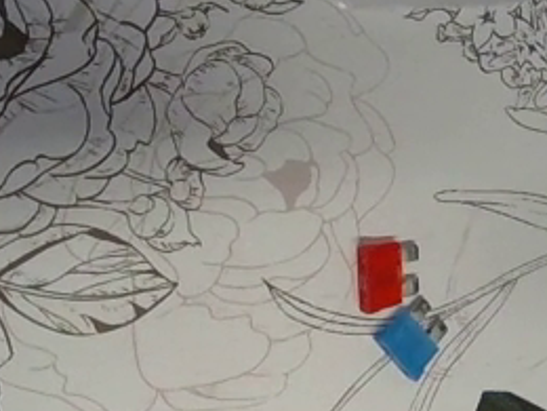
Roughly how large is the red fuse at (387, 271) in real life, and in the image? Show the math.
Actual span ≈ 2.0 cm
Edge pixels: (387, 239), (387, 308)
Span in the image = 308 - 239 = 69 px
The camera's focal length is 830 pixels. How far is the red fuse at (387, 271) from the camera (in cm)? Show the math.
Distance from the camera = focal length · actual span / span in the image = 830 · 2.0 / 69 = 24.1 cm
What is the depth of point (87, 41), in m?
0.189
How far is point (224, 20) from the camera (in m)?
0.199
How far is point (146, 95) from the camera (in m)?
0.197
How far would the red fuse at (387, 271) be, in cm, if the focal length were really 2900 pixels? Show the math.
Distance from the camera = focal length · actual span / span in the image = 2900 · 2.0 / 69 = 84.1 cm
